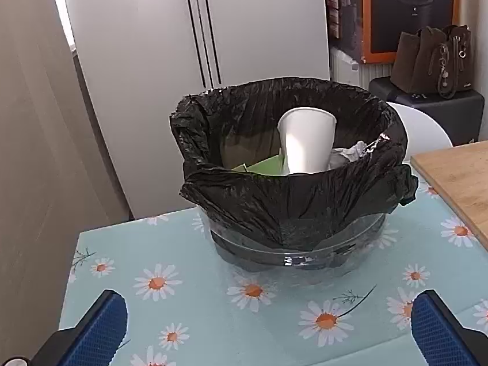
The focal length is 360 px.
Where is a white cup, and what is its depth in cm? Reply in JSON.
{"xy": [308, 130], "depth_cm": 43.2}
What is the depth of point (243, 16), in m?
1.24
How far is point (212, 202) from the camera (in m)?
0.33
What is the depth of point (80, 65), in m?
1.21
